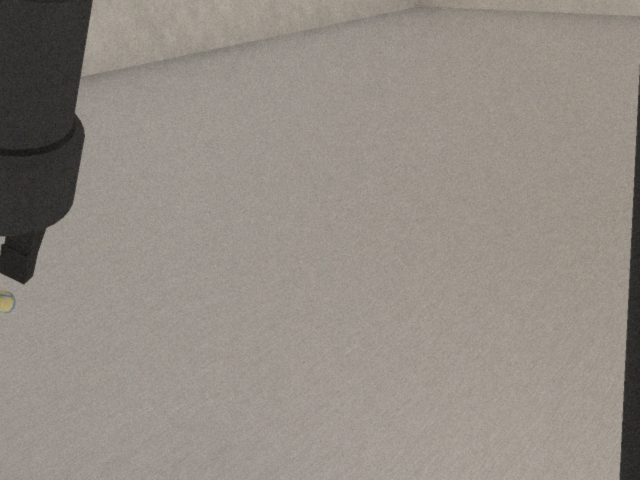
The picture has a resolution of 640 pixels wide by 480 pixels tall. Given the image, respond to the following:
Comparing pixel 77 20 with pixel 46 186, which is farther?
pixel 46 186

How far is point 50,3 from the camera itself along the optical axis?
29.5 centimetres

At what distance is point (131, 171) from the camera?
1.350 m

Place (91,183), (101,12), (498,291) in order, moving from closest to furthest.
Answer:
(498,291), (91,183), (101,12)

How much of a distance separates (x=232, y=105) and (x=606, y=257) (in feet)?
3.594

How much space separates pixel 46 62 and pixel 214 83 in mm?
1799

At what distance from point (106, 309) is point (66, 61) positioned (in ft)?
1.920

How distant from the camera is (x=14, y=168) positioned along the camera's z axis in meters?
0.334

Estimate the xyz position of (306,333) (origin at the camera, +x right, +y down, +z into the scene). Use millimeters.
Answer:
(-15, 101, 802)

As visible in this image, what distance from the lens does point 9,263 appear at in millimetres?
444

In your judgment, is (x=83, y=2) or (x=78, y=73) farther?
(x=78, y=73)

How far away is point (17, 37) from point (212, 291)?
0.619m

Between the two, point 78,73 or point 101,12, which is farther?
point 101,12

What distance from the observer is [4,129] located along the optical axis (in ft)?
1.068

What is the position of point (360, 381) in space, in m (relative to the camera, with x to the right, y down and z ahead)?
(0.039, 0.137, 0.716)

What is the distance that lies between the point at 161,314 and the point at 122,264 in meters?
0.161

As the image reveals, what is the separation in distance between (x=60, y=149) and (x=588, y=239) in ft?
2.690

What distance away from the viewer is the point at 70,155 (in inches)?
13.98

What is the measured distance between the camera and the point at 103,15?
2236 mm

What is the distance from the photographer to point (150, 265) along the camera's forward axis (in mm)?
975

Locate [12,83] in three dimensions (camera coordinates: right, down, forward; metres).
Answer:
(-0.130, -0.066, 0.312)

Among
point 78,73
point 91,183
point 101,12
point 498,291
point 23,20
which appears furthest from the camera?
point 101,12

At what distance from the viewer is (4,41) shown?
0.980ft
